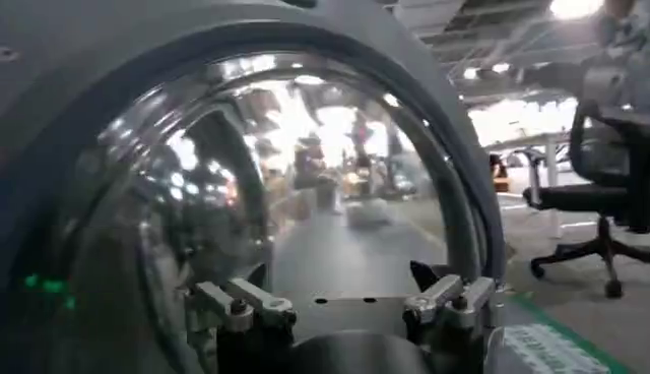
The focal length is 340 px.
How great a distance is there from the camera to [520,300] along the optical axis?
1.571m

